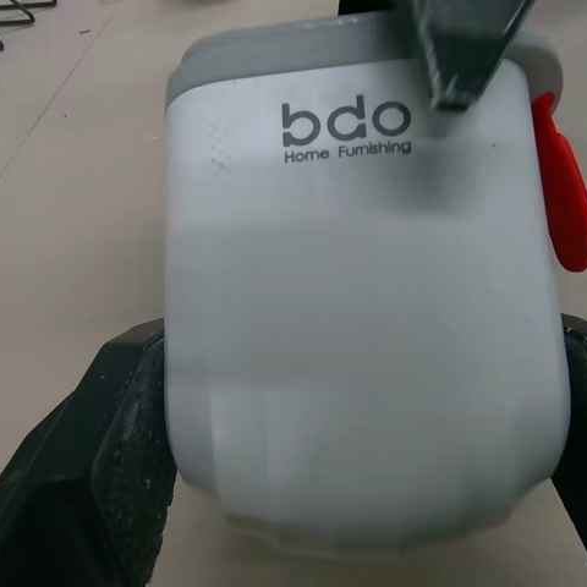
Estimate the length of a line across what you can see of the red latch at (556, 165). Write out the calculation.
Actual size ~ 3.2 cm
Edge pixels: (538, 97), (585, 269)
Size in the image = sqrt((585 - 538)**2 + (269 - 97)**2) = 178 px
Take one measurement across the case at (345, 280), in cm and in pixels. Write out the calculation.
Actual size ~ 5.7 cm
Edge pixels: (165, 286), (553, 275)
Size in the image = sqrt((553 - 165)**2 + (286 - 275)**2) = 388 px
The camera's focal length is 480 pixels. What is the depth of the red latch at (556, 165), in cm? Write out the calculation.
Depth = focal length * actual size / size in the image = 480 * 3.2 / 178 = 8.6 cm
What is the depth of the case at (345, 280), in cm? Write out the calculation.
Depth = focal length * actual size / size in the image = 480 * 5.7 / 388 = 7.1 cm
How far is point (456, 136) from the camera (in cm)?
7.1
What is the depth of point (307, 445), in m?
0.065
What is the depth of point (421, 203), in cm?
7.0
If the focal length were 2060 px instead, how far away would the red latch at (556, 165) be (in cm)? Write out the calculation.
Depth = focal length * actual size / size in the image = 2060 * 3.2 / 178 = 37.0 cm
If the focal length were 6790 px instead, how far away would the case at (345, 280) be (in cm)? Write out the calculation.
Depth = focal length * actual size / size in the image = 6790 * 5.7 / 388 = 99.8 cm
